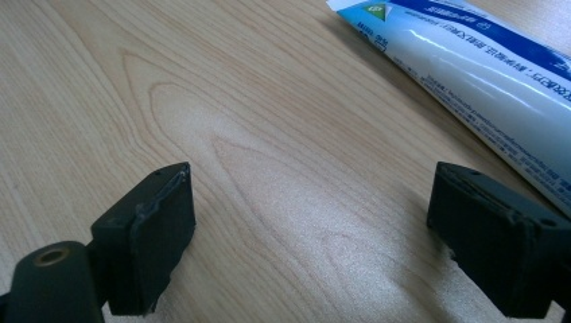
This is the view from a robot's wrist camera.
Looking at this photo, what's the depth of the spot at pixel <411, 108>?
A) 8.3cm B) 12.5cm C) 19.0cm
B)

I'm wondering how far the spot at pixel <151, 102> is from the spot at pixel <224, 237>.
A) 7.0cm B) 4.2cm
A)

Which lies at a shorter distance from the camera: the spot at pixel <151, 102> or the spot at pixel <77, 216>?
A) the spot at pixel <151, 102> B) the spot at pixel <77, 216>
B)

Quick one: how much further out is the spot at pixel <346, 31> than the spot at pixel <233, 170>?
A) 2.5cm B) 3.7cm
B)

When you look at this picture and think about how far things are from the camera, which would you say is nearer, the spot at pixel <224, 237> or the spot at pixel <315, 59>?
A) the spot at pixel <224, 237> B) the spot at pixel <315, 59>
A)

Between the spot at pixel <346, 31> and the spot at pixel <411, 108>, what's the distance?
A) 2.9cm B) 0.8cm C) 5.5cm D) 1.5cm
C)

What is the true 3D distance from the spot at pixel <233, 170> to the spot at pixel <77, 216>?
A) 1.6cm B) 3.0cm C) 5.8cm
C)

